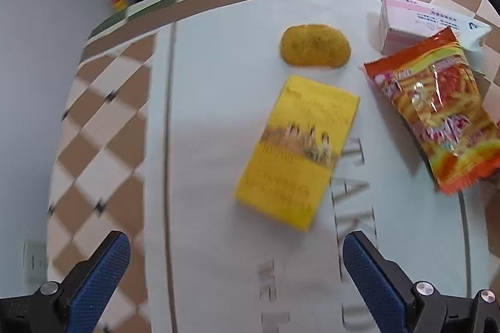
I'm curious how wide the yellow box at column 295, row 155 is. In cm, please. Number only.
4.9
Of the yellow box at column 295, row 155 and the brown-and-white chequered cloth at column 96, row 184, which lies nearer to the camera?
yellow box
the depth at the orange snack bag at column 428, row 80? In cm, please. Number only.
13.5
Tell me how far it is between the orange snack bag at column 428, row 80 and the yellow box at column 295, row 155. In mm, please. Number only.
108
